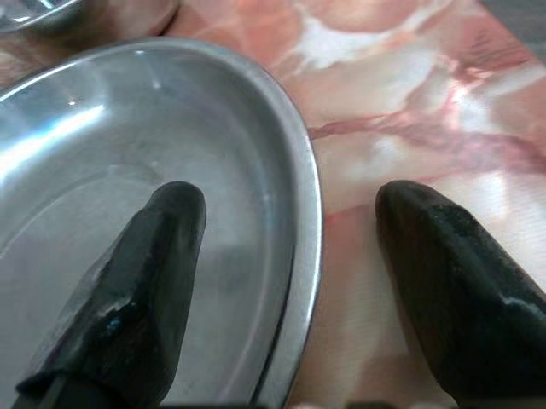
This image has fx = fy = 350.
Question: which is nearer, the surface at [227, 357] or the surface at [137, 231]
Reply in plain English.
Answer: The surface at [137, 231] is closer.

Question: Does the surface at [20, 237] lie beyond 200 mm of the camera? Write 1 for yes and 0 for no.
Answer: 0

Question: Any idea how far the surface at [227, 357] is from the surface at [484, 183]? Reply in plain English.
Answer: Just about 90 mm.

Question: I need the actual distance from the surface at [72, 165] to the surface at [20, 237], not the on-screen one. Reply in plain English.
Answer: I get 38 mm.

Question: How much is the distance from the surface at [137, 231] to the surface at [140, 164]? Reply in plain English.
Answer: About 90 mm apart.

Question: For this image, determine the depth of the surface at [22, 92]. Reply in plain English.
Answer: Roughly 155 mm from the viewpoint.

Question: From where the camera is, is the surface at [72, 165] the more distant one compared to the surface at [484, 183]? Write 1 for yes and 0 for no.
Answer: 1

